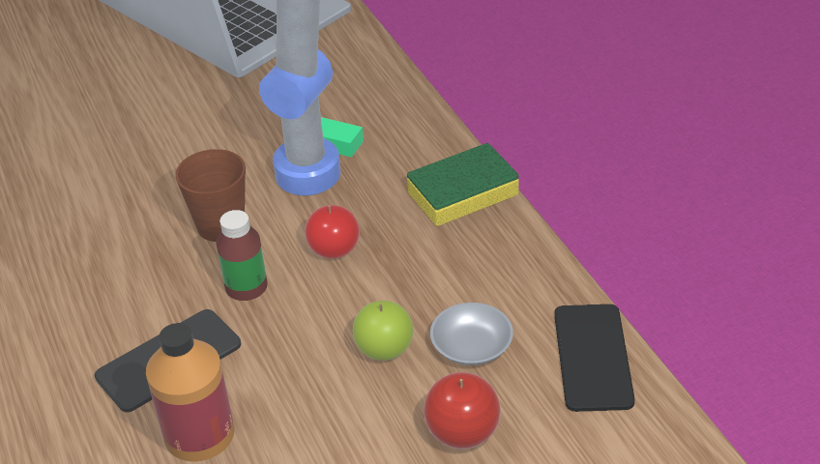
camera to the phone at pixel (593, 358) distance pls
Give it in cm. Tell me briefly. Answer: Looks like 131 cm.
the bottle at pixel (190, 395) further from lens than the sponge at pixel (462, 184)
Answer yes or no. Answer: No
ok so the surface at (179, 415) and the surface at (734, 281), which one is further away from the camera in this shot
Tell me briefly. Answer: That would be the surface at (734, 281).
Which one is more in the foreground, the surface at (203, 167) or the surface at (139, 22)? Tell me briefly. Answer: Pretty sure it's the surface at (203, 167).
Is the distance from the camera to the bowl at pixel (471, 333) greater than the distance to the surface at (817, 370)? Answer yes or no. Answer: No
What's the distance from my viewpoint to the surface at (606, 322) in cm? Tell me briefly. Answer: Maybe 135 cm.
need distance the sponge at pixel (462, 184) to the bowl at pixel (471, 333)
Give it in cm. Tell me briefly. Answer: roughly 21 cm
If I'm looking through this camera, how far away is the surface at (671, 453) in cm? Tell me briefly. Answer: Approximately 123 cm.
